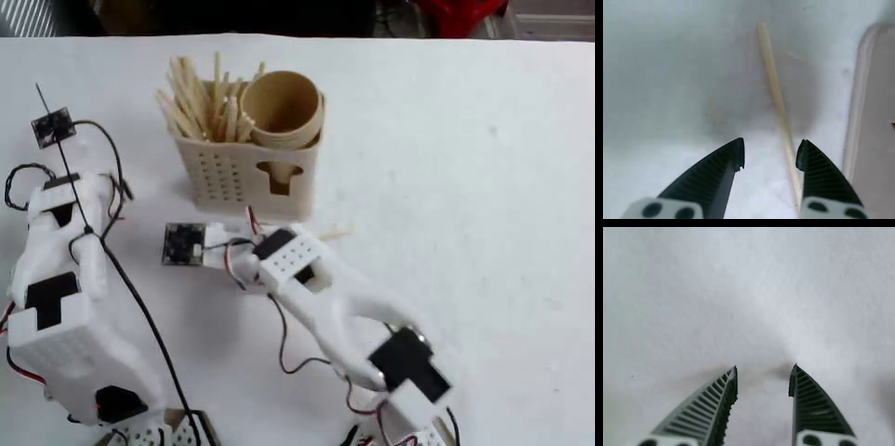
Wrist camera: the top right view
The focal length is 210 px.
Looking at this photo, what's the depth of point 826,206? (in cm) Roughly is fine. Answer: 8 cm.
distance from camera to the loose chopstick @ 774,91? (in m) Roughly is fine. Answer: 0.14 m.
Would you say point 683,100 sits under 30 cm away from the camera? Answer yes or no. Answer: Yes.
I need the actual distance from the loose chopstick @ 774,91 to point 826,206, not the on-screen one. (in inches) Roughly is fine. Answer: 3 in.
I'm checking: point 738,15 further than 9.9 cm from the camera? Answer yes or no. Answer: Yes.
